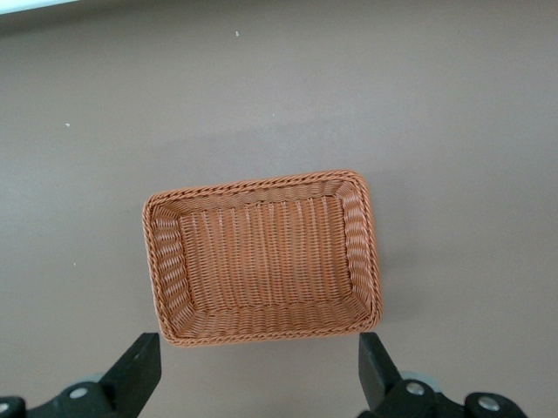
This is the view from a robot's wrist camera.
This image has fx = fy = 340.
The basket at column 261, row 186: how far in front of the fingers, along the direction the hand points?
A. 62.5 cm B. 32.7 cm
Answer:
B. 32.7 cm
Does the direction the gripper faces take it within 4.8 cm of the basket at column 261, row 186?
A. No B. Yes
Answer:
A. No
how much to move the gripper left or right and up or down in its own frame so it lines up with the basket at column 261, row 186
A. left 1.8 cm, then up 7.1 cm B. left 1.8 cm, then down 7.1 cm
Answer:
A. left 1.8 cm, then up 7.1 cm
